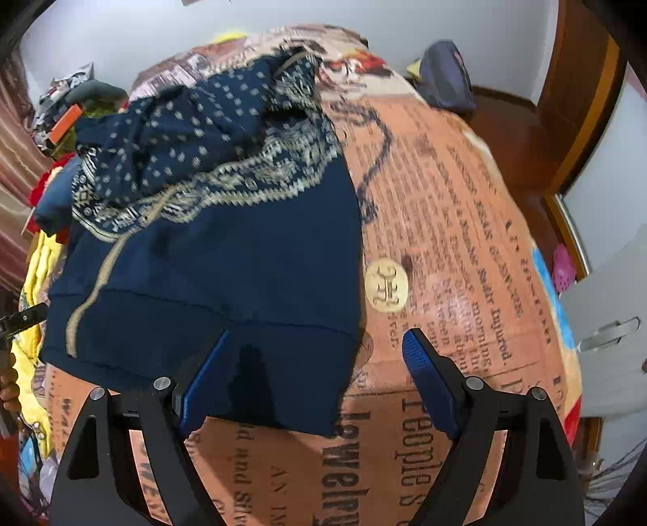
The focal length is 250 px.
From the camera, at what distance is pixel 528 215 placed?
0.74m

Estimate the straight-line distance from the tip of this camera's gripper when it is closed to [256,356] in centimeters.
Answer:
3.7

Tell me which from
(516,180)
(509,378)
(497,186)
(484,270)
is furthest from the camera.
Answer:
(516,180)

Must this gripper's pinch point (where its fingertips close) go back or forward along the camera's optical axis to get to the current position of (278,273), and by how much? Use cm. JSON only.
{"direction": "forward", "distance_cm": 4.1}

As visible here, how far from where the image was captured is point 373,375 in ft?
0.43

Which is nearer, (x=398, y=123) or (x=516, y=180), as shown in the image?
(x=398, y=123)

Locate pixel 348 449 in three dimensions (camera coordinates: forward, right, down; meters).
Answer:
(0.106, 0.017, 0.095)

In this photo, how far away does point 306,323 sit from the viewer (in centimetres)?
14.6

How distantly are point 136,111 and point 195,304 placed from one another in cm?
32.5

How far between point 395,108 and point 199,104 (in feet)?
0.84

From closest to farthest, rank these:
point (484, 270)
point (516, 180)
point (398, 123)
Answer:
point (484, 270) < point (398, 123) < point (516, 180)

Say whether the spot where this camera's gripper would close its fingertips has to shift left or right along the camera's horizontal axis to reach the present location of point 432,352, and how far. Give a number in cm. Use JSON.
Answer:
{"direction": "right", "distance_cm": 4.5}

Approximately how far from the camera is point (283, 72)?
0.961ft

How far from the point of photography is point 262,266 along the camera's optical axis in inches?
6.85

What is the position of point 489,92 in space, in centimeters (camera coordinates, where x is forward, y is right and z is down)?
(108.9, 119.4, -121.3)

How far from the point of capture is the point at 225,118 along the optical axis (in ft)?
0.81

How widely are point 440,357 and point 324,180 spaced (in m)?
0.19

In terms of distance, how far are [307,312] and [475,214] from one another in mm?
155

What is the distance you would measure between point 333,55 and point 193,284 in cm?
57.4

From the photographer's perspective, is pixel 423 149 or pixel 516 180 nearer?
pixel 423 149

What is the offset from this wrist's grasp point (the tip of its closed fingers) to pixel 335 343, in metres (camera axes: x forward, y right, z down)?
(0.010, 0.010, 0.007)

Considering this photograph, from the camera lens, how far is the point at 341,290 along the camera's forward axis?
159 millimetres

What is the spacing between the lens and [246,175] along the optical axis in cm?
23.3

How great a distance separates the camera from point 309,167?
0.790 ft

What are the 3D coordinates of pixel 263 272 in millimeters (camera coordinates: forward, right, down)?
(171, -36, 3)

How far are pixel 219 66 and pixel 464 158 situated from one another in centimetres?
67.4

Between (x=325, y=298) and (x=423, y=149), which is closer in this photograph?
(x=325, y=298)
